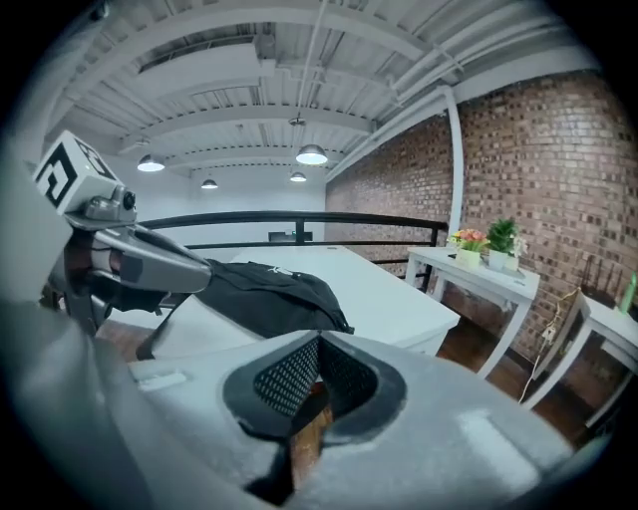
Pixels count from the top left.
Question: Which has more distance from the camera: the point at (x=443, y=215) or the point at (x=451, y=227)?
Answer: The point at (x=443, y=215)

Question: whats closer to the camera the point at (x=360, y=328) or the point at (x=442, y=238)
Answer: The point at (x=360, y=328)

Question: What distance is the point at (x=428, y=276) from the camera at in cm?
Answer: 145 cm

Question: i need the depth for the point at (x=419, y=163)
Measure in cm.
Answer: 165 cm

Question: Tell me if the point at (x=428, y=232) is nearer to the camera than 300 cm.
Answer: Yes

